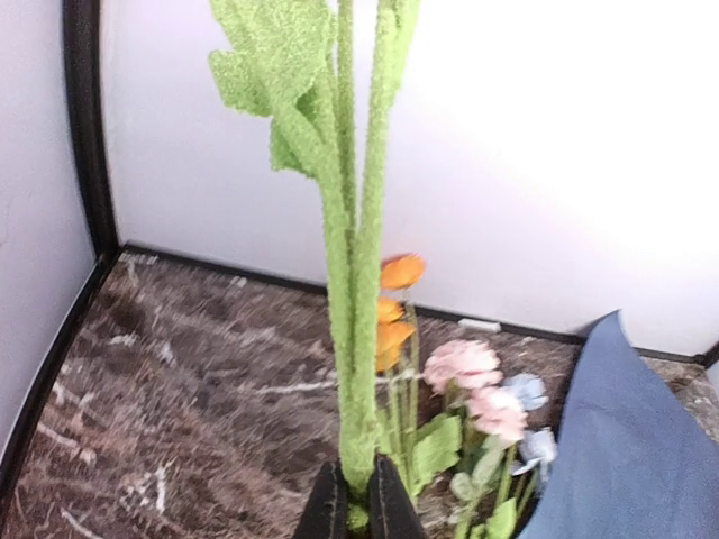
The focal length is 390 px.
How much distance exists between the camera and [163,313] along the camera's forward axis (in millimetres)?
372

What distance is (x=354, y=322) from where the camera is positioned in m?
0.083

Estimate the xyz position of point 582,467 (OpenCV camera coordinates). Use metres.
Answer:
(0.260, 0.219, 0.337)

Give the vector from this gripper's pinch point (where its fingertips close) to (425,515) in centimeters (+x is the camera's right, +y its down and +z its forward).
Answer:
(6.6, 16.8, 20.5)

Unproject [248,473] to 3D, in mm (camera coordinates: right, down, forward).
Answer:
(-85, 171, 289)

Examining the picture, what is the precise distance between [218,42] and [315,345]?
0.312 meters

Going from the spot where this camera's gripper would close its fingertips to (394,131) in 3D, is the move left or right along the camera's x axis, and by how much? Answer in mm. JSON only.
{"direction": "right", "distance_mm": 40}

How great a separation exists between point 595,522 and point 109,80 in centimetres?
69.9

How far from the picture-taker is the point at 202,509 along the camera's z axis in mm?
255

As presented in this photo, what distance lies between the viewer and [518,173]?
364 mm

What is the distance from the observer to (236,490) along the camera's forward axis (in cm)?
27.5

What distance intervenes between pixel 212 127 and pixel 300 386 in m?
0.266

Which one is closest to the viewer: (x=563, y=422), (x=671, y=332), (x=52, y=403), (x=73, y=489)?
(x=73, y=489)

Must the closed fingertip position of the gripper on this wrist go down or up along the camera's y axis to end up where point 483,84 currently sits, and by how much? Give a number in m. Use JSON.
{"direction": "up", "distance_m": 0.221}

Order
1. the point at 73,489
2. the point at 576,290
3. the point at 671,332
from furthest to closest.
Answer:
1. the point at 671,332
2. the point at 576,290
3. the point at 73,489

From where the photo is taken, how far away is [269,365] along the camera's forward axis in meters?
0.369

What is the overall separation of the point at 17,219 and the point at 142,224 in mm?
174

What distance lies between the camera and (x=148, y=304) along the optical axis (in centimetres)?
37.4

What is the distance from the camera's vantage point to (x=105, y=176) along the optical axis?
36.6 cm

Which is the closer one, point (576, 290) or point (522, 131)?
point (522, 131)

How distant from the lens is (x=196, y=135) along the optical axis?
1.135 feet

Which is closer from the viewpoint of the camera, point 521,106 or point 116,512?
point 116,512

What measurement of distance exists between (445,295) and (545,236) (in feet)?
0.491

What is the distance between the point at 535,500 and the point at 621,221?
1.116 ft

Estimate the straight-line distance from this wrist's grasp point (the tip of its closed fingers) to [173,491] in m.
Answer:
0.254

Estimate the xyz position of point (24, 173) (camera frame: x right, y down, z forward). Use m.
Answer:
(-0.291, -0.087, 0.251)
